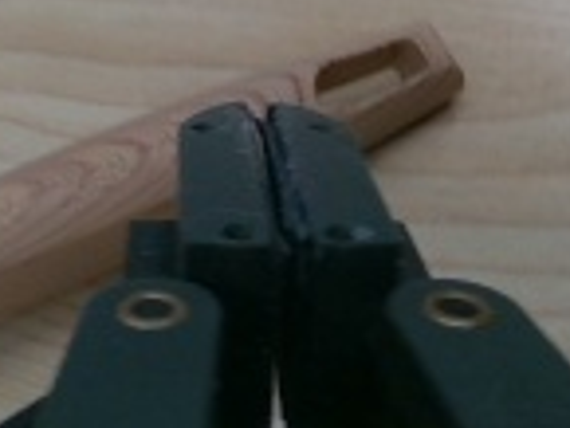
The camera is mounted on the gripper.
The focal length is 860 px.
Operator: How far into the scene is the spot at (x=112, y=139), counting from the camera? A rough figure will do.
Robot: 14 cm
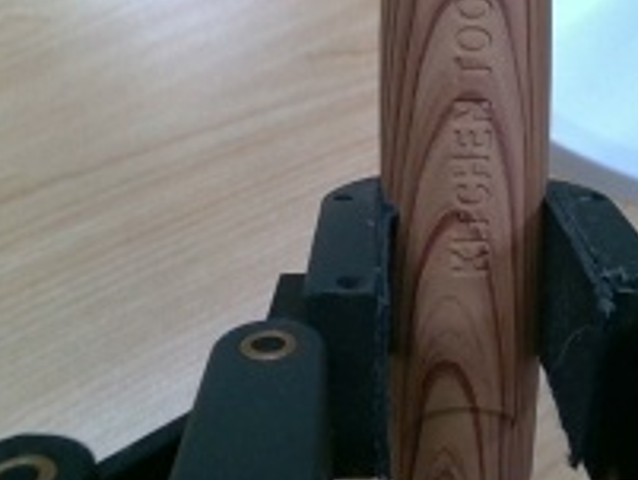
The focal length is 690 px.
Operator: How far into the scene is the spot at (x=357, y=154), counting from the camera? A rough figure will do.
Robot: 22 cm
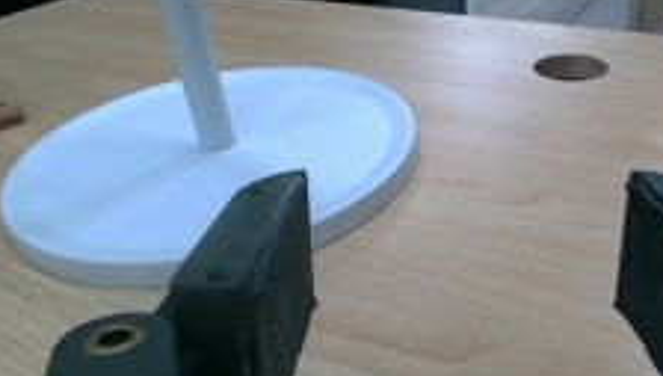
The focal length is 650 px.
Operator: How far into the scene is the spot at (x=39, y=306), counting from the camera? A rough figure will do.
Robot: 27 cm
